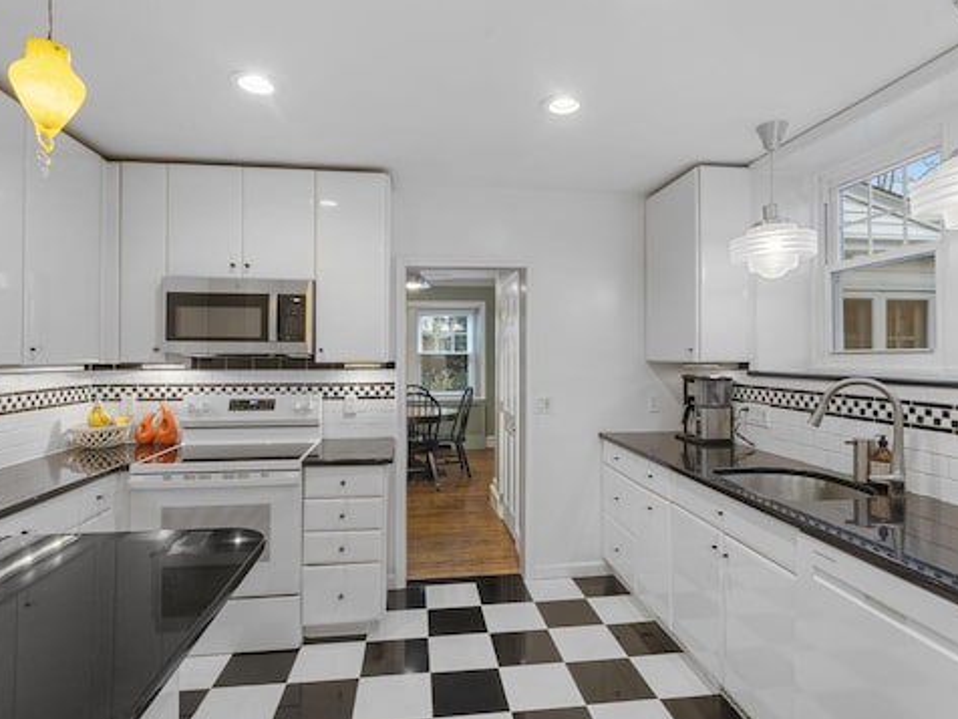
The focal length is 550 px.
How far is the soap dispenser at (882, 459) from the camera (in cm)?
206.2
